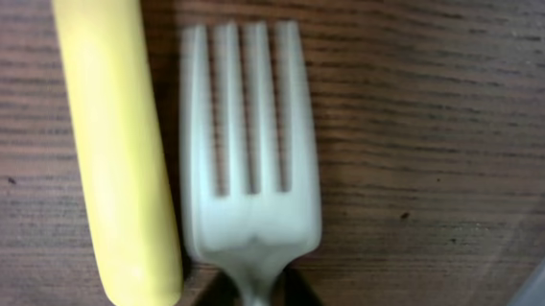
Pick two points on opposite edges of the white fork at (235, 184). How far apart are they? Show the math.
Real size ≈ 3.2 cm
Opposite edges: (182, 186), (318, 181)
Apparent size = √((318 − 182)² + (186 − 181)²) = 136 px
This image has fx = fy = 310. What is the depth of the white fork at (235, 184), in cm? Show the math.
Depth = focal length × real size ÷ apparent size = 310 × 3.2 ÷ 136 = 7.3 cm
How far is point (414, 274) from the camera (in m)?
0.097
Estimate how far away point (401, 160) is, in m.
0.076
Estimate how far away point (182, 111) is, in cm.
6.6
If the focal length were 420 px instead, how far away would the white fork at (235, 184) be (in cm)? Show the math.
Depth = focal length × real size ÷ apparent size = 420 × 3.2 ÷ 136 = 9.9 cm
